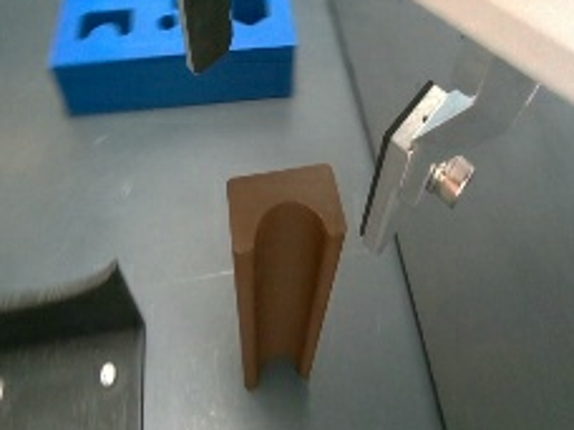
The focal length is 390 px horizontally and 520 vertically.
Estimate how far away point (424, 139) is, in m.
0.10
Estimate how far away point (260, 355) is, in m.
0.27
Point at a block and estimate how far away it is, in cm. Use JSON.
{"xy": [285, 227], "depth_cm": 18.1}
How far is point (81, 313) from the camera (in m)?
0.26
